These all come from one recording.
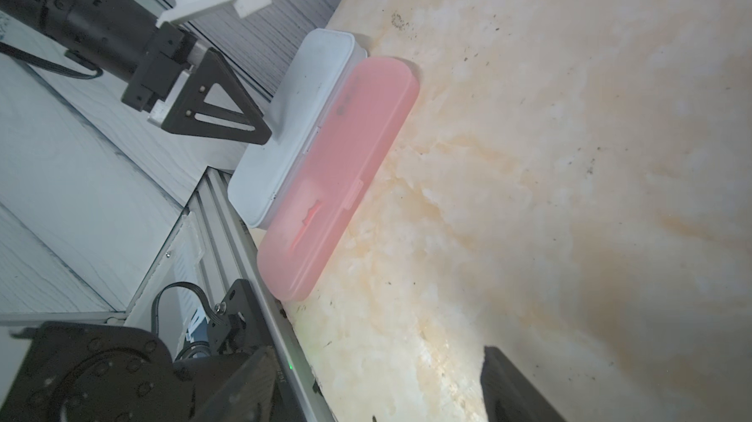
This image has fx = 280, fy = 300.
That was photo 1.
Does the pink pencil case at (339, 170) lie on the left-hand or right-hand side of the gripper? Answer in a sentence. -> With respect to the fingers, the pink pencil case at (339, 170) is located on the left.
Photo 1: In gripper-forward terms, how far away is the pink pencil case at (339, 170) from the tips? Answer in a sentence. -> Ignoring sideways offset, the pink pencil case at (339, 170) is ahead of the fingertips along the gripper's pointing direction by 154 millimetres.
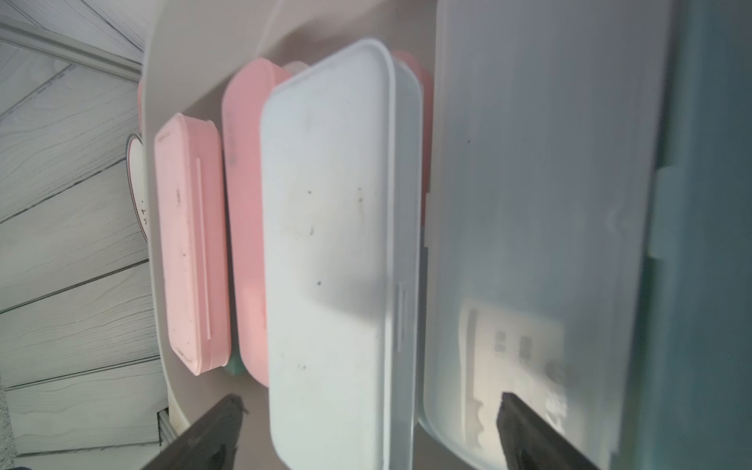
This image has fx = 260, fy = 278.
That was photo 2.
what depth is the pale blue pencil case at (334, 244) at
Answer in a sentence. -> In this image, the depth of the pale blue pencil case at (334, 244) is roughly 118 millimetres.
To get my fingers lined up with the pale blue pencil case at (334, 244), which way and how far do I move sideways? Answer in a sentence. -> The side offset from the fingertips to the pale blue pencil case at (334, 244) works out to 18 millimetres left.
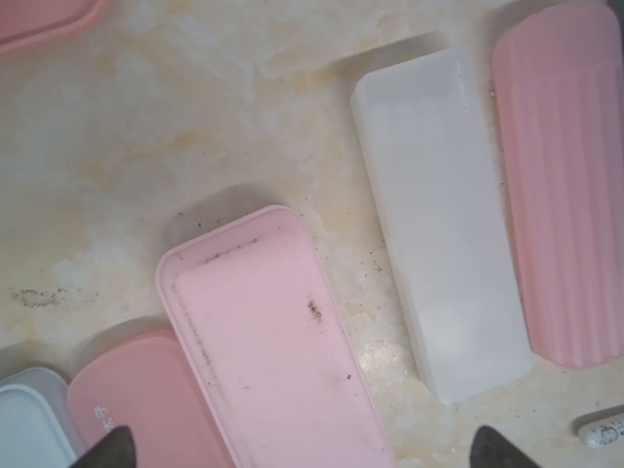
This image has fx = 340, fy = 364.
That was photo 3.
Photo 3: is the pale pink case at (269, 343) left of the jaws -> Yes
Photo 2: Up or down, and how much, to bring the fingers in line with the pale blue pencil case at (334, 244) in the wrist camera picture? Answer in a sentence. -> The gripper's vertical error to the pale blue pencil case at (334, 244), expressed in its own frame, is 35 millimetres up.
